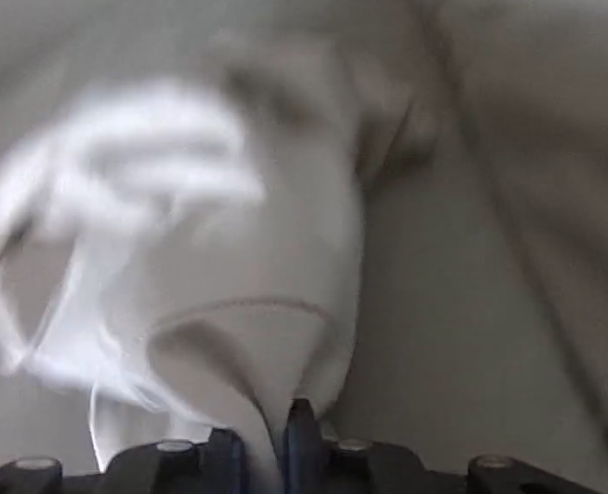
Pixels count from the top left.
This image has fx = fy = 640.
camera to the point at (x=9, y=412) distance pls
Use inches. Digits only. Answer: 11.6
Find the depth of the point at (x=576, y=40). Use inches. Digits only. Answer: 9.7
What's the camera's distance to the point at (x=422, y=189)? Use inches. Digits only. Answer: 10.6
When you look at this picture and think about how far things are from the camera, which would you say is nearer, the point at (x=524, y=125) or the point at (x=521, y=311)? Answer: point at (x=521, y=311)
Determine the distance from the point at (x=521, y=311) to the point at (x=9, y=412). Use inches. Digits only. Answer: 9.7
What's the distance to the point at (x=376, y=394) from the camera position? Use inches. Digits only. Answer: 8.5
